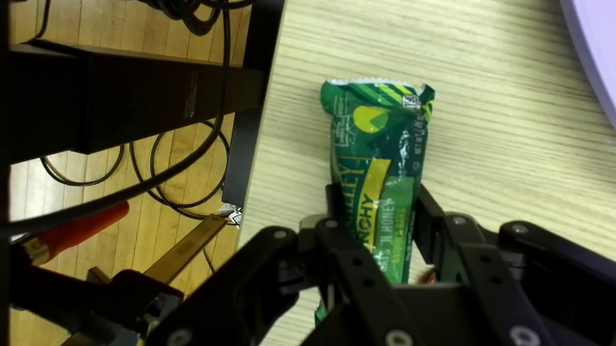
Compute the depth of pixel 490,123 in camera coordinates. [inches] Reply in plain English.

In this image, the depth of pixel 490,123 is roughly 6.9 in.

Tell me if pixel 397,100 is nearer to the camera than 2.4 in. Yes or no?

no

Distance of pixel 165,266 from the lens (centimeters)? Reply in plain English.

From the lens, pixel 165,266 is about 24.4 cm away.

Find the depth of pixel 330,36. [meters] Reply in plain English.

The depth of pixel 330,36 is 0.173 m.

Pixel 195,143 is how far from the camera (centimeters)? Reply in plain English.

The camera is separated from pixel 195,143 by 97.4 cm.

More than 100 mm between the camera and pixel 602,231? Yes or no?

yes

